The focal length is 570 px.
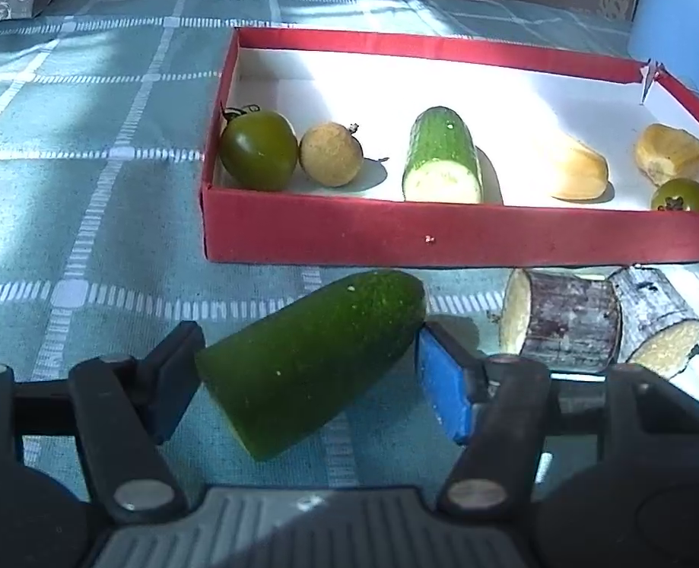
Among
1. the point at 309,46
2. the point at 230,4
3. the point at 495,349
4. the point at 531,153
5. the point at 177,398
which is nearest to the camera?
the point at 177,398

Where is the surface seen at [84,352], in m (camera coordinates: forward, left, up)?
(0.168, 0.084, -0.024)

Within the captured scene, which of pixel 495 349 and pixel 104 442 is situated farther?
pixel 495 349

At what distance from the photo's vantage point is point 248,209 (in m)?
0.195

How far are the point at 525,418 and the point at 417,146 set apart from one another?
0.176 meters

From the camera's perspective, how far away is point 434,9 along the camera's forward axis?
0.534 m

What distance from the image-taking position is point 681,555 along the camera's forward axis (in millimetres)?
50

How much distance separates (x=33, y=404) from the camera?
88 millimetres

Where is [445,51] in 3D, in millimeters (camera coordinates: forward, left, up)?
(351, -66, 153)

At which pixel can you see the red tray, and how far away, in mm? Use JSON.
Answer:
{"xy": [482, 241], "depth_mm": 215}

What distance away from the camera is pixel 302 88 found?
33.2 cm

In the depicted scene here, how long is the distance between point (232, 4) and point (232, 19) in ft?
0.145

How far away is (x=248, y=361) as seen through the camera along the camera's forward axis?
125mm

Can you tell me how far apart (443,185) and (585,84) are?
0.225 m

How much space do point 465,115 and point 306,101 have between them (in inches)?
3.82

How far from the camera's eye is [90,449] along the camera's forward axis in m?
0.070

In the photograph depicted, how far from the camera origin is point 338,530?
5.8 cm

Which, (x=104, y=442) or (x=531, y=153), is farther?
(x=531, y=153)
